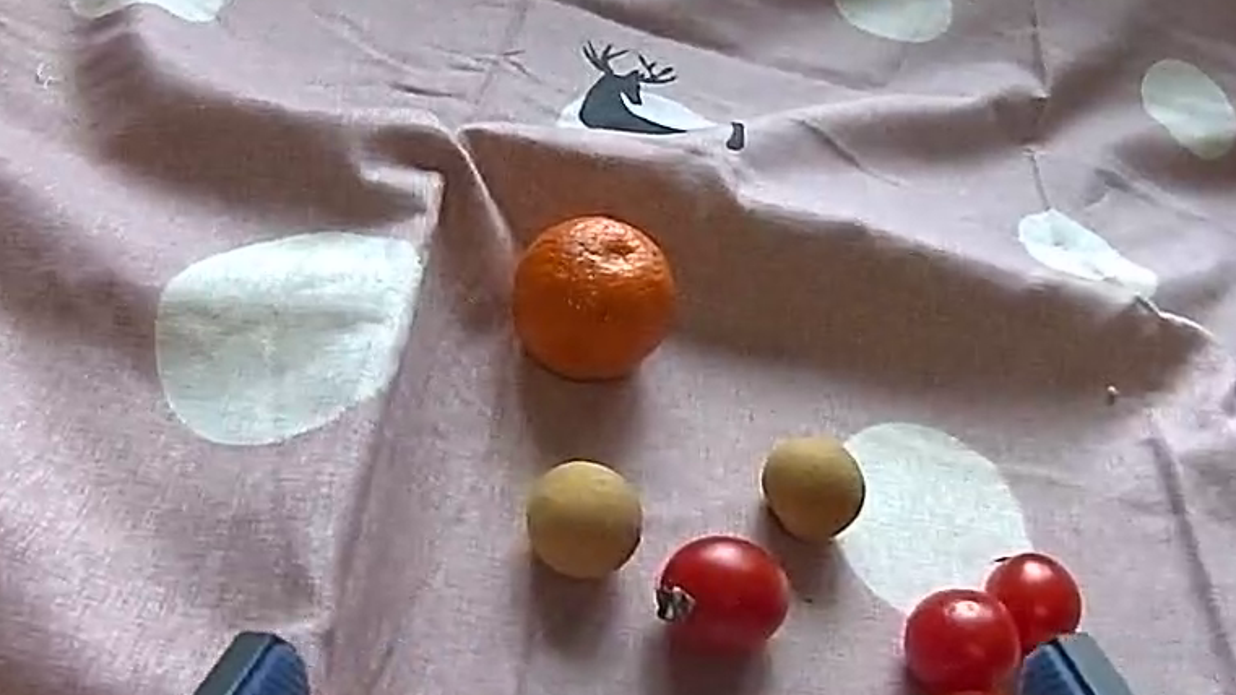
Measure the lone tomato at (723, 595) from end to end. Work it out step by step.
Real size ≈ 2.8 cm
Edge pixels: (723, 535), (723, 656)
Apparent size = 656 − 535 = 121 px
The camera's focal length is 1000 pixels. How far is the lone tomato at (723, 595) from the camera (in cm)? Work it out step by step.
Distance from the camera = focal length × real size ÷ apparent size = 1000 × 2.8 ÷ 121 = 23.1 cm
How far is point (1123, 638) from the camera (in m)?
0.267
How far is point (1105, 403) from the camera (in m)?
0.326
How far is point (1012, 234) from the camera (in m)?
0.392
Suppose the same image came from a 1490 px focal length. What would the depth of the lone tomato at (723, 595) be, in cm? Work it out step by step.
Distance from the camera = focal length × real size ÷ apparent size = 1490 × 2.8 ÷ 121 = 34.5 cm
